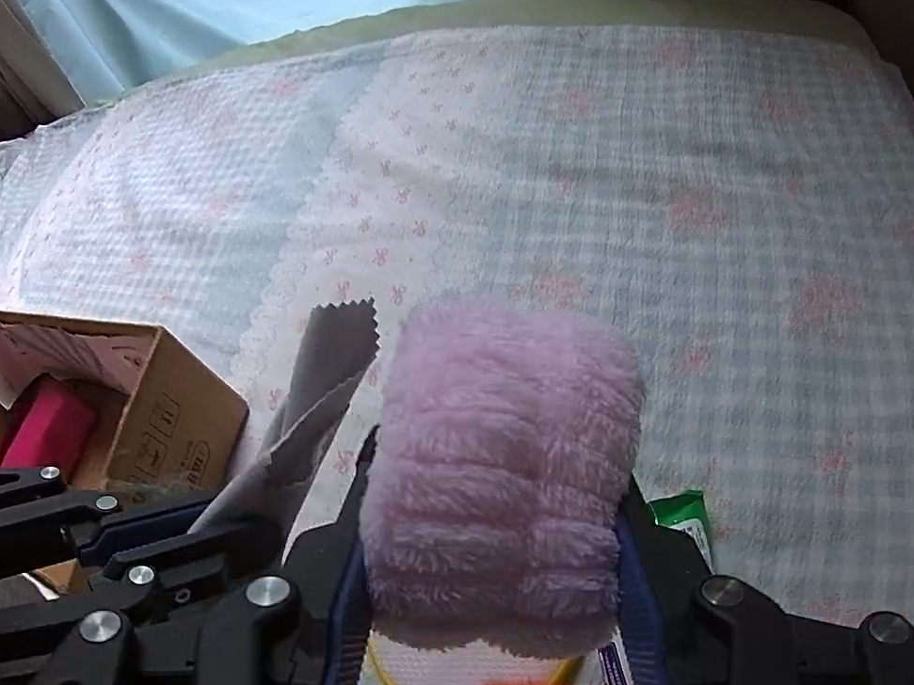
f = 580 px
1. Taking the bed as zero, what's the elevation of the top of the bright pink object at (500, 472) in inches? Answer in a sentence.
Measured up from the bed, the highest point of the bright pink object at (500, 472) is at 8.2 in.
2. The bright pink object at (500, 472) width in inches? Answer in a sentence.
The bright pink object at (500, 472) measures 1.7 in across.
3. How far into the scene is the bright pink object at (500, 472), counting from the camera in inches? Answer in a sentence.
From the lens, the bright pink object at (500, 472) is about 3.6 in away.
